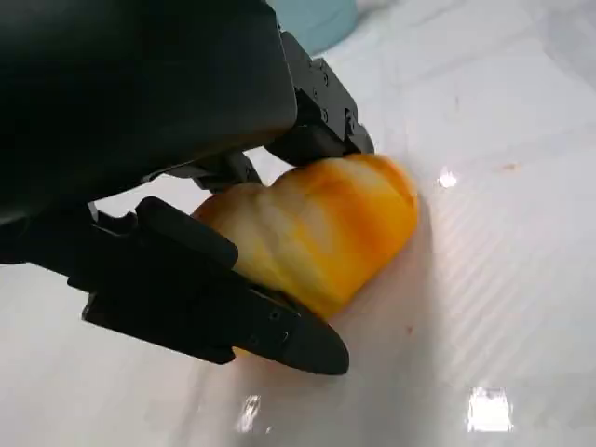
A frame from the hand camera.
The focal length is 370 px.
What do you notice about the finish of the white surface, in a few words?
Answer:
Glossy, with bright light reflections
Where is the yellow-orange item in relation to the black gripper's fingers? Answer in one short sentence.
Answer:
It is between the black gripper's fingers.
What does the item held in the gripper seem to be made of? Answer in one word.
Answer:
Bread
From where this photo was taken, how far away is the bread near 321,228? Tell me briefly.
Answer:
Along the camera's viewing axis, the bread near 321,228 is 11.8 cm out.
